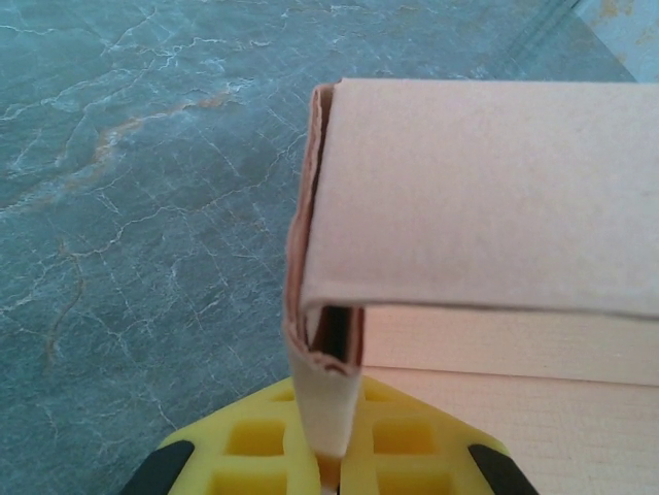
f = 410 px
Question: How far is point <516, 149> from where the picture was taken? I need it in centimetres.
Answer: 5.1cm.

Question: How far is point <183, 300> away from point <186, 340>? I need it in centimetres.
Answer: 1.6cm.

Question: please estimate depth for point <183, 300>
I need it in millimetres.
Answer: 153mm.

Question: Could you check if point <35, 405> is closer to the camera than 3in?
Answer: Nope.

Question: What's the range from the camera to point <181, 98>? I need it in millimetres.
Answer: 201mm.

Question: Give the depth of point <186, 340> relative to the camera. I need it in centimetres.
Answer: 14.6cm.

